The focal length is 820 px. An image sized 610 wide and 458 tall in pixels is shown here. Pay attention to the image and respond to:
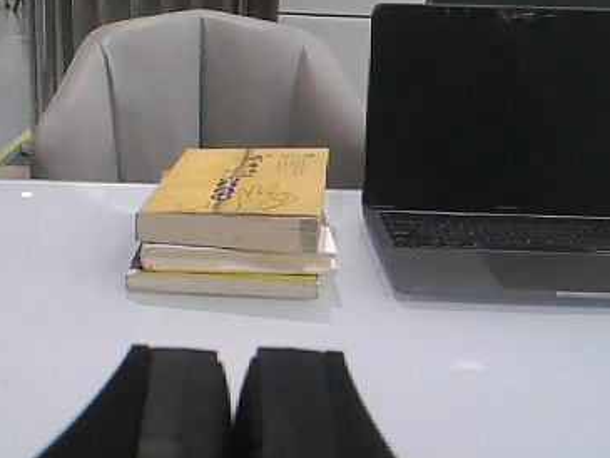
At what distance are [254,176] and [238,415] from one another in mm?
627

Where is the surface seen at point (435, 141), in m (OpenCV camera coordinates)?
(0.131, -0.089, 0.842)

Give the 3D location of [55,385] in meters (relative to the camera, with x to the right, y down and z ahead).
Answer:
(-0.157, 0.099, 0.509)

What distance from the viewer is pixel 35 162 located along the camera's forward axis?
1.041m

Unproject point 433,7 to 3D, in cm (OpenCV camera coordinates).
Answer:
(12.5, -21.7, 81.6)

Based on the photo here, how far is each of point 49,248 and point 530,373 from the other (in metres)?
0.421

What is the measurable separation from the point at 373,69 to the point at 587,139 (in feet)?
0.746

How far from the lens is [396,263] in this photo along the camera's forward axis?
70.8cm

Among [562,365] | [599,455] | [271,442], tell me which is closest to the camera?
[271,442]

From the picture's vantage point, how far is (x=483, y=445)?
0.477m

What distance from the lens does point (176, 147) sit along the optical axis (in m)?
1.184

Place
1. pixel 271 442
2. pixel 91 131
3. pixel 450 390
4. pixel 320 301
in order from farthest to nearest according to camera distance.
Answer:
pixel 91 131 → pixel 320 301 → pixel 450 390 → pixel 271 442

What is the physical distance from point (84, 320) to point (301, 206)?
0.189 metres

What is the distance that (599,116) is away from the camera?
851mm

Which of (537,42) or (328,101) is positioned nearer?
(537,42)

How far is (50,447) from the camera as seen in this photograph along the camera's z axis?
0.289 feet

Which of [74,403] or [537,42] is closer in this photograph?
[74,403]

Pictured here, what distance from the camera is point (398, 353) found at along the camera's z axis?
1.885ft

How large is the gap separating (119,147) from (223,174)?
460mm

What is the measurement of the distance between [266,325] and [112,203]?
0.317 meters

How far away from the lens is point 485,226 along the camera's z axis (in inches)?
31.86

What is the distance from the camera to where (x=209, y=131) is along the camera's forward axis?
1.200 metres
